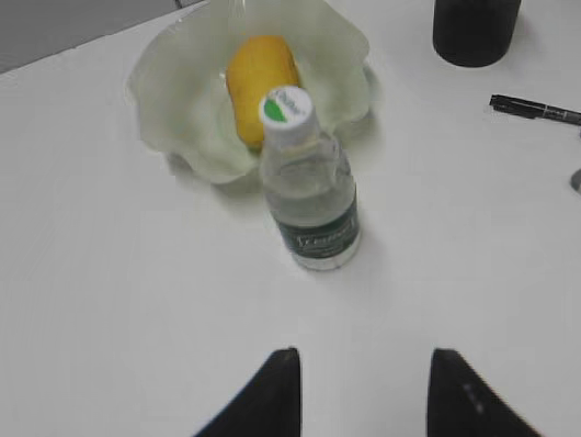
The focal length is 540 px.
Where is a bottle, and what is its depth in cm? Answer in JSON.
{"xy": [308, 181], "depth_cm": 33.6}
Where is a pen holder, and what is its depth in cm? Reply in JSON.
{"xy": [474, 30], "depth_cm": 48.7}
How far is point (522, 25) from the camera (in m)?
0.547
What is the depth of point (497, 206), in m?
0.453
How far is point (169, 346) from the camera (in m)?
0.415
